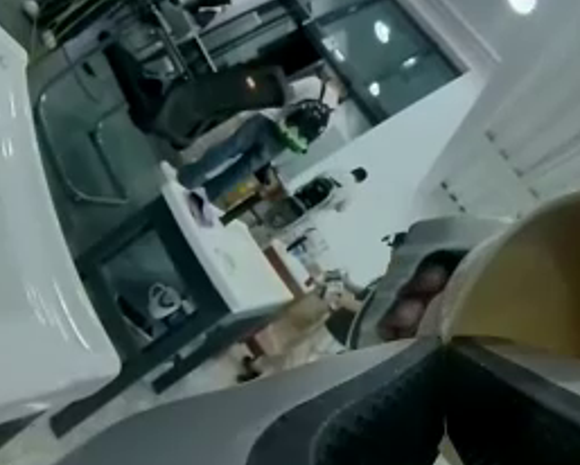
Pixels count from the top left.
**Question:** the depth at the point at [287, 14] (feet)?
**Answer:** 15.5 feet

**Question:** How much distance separates the camera from the point at [391, 427] (feet)?
**Answer:** 0.3 feet

**Question:** How much distance lies between the point at [287, 14] and the point at [475, 382], point to point (feet)?
**Answer:** 18.7 feet

**Question:** What's the distance from my viewpoint to the point at [319, 19] (feet)?
**Answer:** 15.3 feet

**Question:** Is the point at [235, 80] nearer to the camera than the point at [224, 118], or the other way round?
**Answer:** The point at [235, 80]

